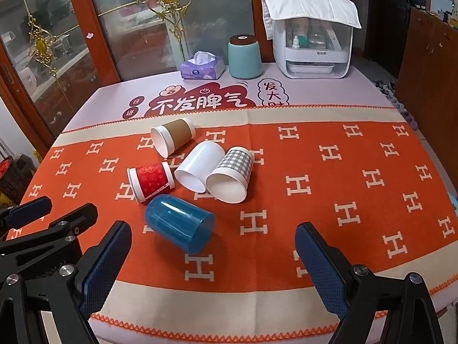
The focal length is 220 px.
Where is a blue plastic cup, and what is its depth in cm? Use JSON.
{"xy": [180, 221], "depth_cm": 31.8}
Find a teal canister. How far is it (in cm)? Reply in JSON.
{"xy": [243, 52], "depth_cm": 62.2}
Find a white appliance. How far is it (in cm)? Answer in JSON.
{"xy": [309, 26], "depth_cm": 53.4}
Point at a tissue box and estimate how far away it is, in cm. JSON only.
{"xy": [210, 70], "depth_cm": 69.6}
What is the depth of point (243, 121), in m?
0.540
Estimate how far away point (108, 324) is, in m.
0.263
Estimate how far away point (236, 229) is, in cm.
35.9
